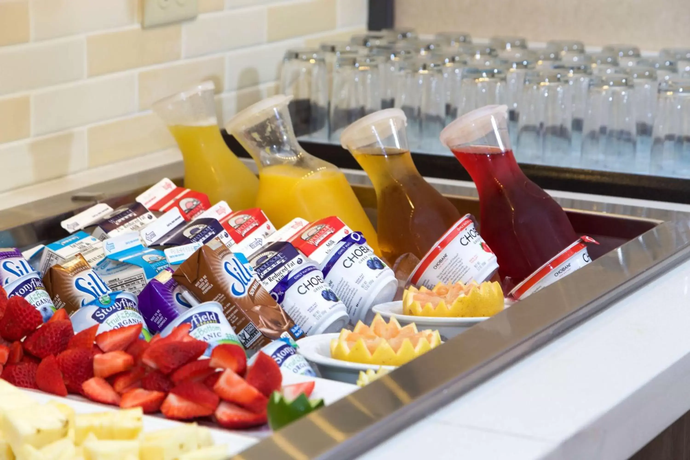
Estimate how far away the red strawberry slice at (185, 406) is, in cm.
174.3
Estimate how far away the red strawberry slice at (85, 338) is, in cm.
182.4
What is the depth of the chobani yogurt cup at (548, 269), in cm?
209.2
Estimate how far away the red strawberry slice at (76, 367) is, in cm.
179.7
